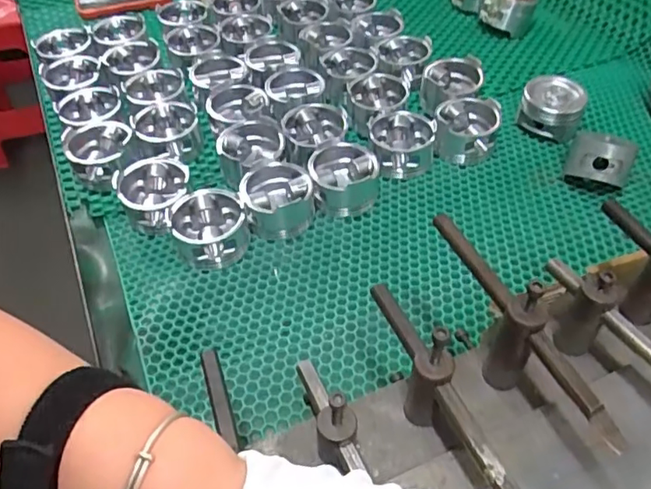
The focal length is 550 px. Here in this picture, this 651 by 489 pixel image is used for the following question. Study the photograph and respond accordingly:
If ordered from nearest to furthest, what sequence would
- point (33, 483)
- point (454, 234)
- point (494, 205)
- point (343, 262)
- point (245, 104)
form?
point (33, 483) < point (454, 234) < point (343, 262) < point (494, 205) < point (245, 104)

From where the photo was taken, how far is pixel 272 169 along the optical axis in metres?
0.631

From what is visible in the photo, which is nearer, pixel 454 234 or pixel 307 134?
pixel 454 234

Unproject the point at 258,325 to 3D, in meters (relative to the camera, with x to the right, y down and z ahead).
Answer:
(-0.066, 0.079, 0.541)

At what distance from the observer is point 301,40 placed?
2.749 ft

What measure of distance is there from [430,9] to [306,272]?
25.64 inches

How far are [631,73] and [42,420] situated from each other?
2.994ft

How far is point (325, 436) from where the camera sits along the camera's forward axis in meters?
0.309

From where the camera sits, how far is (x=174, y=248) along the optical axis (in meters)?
0.610

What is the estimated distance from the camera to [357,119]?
2.466ft

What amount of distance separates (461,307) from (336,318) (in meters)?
0.126

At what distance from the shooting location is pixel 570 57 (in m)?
0.869

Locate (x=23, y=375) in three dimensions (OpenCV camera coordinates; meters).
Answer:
(-0.139, 0.061, 0.254)

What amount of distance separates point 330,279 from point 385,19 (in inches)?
19.69

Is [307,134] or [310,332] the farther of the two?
[307,134]

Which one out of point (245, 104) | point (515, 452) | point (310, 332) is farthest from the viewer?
point (245, 104)

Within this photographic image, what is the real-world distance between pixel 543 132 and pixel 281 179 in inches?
13.94

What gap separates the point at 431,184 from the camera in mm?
675

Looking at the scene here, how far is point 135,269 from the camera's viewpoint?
1.935ft

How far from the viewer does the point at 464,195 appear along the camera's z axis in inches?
26.10

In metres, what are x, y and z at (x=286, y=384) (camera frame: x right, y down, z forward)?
(-0.035, 0.125, 0.494)

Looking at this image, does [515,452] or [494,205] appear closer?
[515,452]

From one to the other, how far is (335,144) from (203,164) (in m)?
0.178
